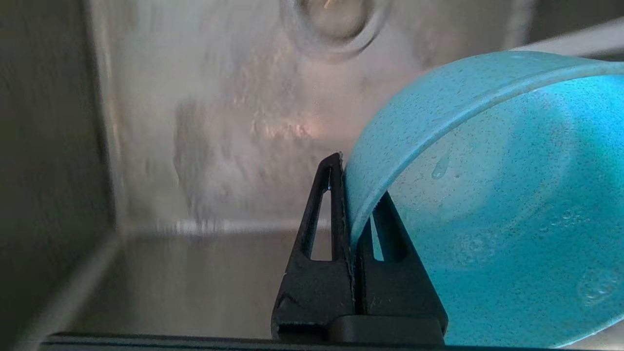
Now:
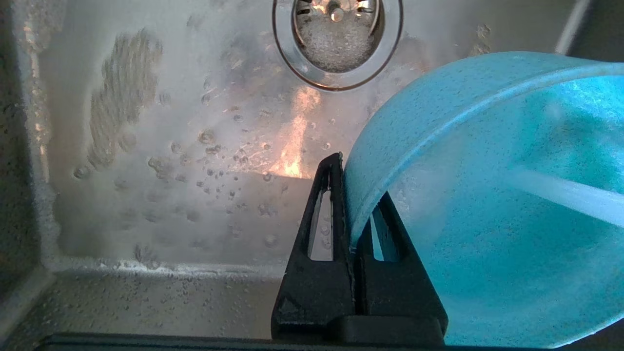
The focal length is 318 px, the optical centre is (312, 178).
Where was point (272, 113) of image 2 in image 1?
[288, 81]
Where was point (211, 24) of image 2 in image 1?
[232, 11]
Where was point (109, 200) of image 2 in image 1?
[163, 169]
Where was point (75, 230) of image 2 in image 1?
[138, 197]
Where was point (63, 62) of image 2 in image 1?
[121, 54]
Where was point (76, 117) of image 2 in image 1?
[133, 99]
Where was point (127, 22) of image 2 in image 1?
[167, 16]
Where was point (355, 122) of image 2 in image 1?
[359, 82]
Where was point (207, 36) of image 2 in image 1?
[229, 21]
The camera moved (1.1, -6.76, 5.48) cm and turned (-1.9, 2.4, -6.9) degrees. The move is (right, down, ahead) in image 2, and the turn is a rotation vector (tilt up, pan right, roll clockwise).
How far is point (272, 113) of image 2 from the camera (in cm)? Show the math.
In image 1: (288, 81)
Lens distortion: small
Without the rotation = (288, 81) rotated by (1.9, -2.4, 6.9) degrees = (287, 66)
Disparity in y = 66 - 113 = -47 px
Pixels from centre = 66 - 178 = -112 px
Depth = (focal length · move down - pixels from centre · move ahead) / disparity = (318 · (-6.76) - (-112) · 5.48) / (-47) = (-2149.68 - (-613.76)) / (-47) = -1535.92 / (-47) = 32.7 cm
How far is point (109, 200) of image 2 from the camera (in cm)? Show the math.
In image 1: (163, 169)
Lens distortion: small
Without the rotation = (163, 169) rotated by (1.9, -2.4, 6.9) degrees = (149, 139)
Disparity in y = 139 - 200 = -61 px
Pixels from centre = 139 - 178 = -39 px
Depth = (focal length · move down - pixels from centre · move ahead) / disparity = (318 · (-6.76) - (-39) · 5.48) / (-61) = (-2149.68 - (-213.72)) / (-61) = -1935.96 / (-61) = 31.7 cm
